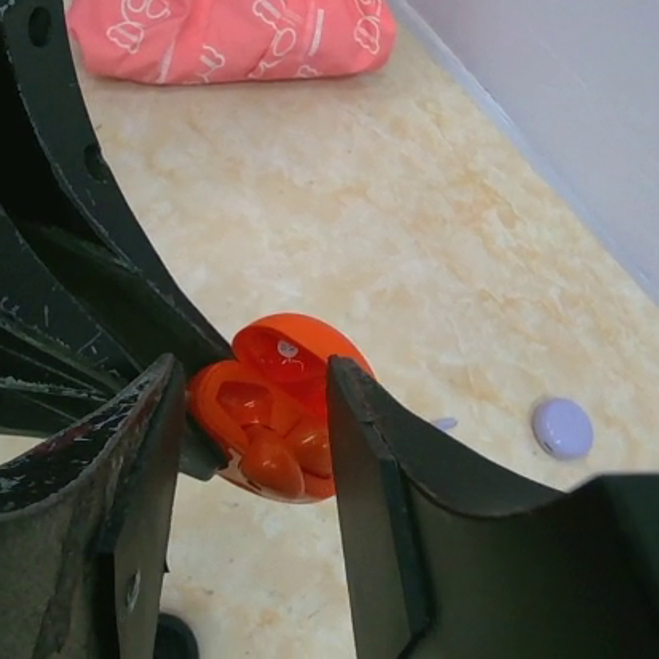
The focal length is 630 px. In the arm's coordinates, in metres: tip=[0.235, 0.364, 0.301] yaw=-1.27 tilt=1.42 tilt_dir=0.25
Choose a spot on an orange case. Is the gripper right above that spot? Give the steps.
Orange case: pixel (259, 402)
Going straight down, the gripper lands at: (241, 387)
Offset right in the picture: about 0.005 m
Offset up in the picture: about -0.003 m
Picture right, in the arm's axes = (cos(yaw), sin(yaw)) = (cos(-1.27), sin(-1.27)) = (0.296, -0.955)
Picture up, in the arm's axes = (-sin(yaw), cos(yaw)) = (0.955, 0.296)
Move = offset right * picture right + offset up * picture up = 0.005 * (0.296, -0.955) + (-0.003) * (0.955, 0.296) = (-0.001, -0.006) m
Target = tip + move = (0.235, 0.364) + (-0.001, -0.006) = (0.234, 0.358) m
Length of the move = sqrt((-0.001)^2 + (-0.006)^2) = 0.006 m
Lined up (within 0.02 m)? 0.006 < 0.02, so yes
